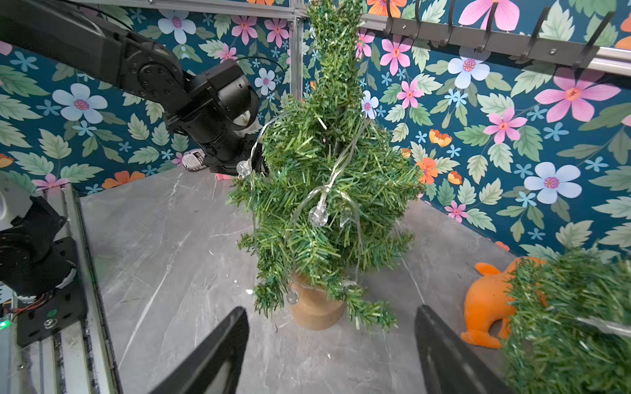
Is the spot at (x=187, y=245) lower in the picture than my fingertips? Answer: no
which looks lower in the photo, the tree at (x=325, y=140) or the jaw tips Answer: the jaw tips
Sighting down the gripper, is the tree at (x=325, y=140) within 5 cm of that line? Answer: yes
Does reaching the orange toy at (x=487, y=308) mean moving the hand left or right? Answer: right
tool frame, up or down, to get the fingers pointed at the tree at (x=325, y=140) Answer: up
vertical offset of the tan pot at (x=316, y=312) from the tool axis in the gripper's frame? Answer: 22.9 cm down
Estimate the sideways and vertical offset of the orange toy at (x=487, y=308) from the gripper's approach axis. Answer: 27.8 cm right, 25.2 cm down
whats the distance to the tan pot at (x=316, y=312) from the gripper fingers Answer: 28.6 cm
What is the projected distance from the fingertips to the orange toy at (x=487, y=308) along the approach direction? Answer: 19.8 cm
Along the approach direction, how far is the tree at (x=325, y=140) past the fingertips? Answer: 14.9 cm
